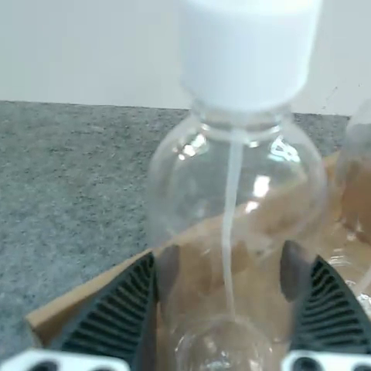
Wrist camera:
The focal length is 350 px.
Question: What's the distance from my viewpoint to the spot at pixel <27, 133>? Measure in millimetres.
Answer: It's roughly 271 millimetres from the lens.

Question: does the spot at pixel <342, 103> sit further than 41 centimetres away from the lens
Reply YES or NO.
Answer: NO

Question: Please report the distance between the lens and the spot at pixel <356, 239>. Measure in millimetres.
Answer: Maybe 183 millimetres.

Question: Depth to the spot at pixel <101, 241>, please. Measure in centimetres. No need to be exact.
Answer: Roughly 19 centimetres from the viewpoint.

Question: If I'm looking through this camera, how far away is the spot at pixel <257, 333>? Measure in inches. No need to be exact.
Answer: The depth is 5 inches.

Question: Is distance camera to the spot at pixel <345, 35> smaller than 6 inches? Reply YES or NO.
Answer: NO

